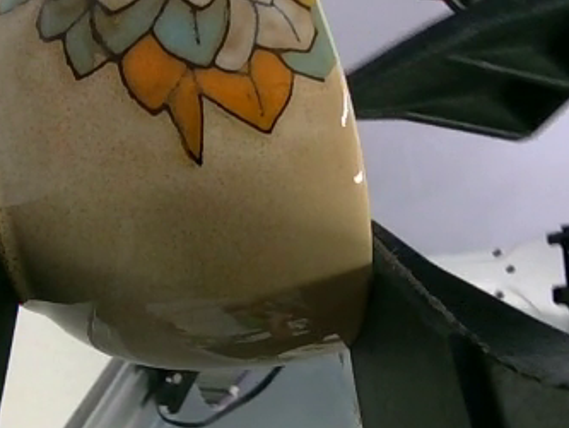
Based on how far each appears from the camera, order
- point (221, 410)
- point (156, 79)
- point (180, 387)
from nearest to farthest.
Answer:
point (156, 79), point (180, 387), point (221, 410)

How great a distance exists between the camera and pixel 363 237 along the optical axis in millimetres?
115

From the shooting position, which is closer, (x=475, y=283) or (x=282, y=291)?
(x=282, y=291)

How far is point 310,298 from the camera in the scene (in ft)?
0.388

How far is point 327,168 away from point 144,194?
0.030 m

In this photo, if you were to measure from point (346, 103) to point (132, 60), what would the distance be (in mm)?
35

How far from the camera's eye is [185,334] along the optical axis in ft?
0.396

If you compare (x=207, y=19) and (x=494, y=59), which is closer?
(x=207, y=19)

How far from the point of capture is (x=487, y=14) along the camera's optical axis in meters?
0.175

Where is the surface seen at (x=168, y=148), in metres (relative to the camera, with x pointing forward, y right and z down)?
(0.105, -0.019, -0.010)

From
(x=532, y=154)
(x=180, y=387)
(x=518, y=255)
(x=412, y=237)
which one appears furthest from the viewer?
(x=412, y=237)

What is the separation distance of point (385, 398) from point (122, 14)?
0.078m

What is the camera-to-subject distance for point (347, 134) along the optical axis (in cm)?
10.9

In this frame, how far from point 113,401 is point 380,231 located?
46.8cm

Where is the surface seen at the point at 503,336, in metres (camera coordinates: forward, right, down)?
(0.085, 0.026, 0.014)

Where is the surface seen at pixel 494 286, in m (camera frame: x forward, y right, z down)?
(0.516, 0.153, 0.052)

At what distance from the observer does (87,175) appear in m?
0.107

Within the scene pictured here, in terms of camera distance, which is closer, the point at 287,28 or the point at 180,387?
the point at 287,28

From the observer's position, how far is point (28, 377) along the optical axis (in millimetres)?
465

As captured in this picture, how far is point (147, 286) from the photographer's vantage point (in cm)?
11.3

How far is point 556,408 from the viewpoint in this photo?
6.1 cm
